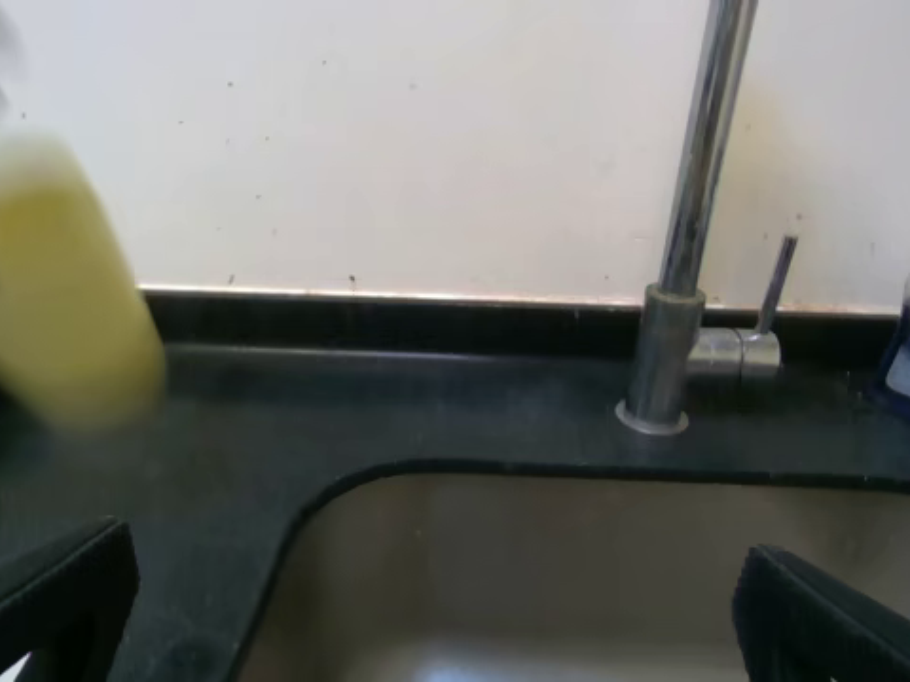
**Question:** Does aligning the hand with the chrome tap at (689, 247) involve moving right?
**Answer:** yes

**Question:** Where along the depth axis is the chrome tap at (689, 247), counting from the camera (inches)?
**Answer:** 14.6 in

